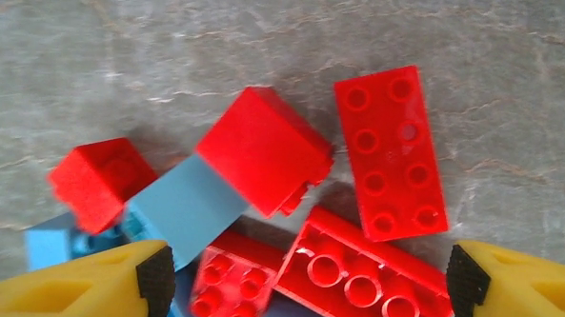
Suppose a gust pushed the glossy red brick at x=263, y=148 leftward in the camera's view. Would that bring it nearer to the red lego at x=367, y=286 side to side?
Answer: no
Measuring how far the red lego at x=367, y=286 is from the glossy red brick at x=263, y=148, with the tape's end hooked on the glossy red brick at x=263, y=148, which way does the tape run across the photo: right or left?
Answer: right
